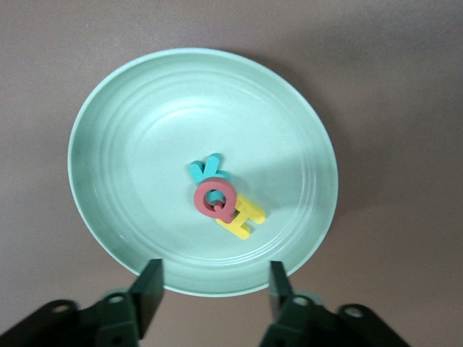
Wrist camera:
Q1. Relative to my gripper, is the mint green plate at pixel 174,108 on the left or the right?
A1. left

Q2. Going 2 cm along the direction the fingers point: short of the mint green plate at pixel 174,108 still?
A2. Yes.

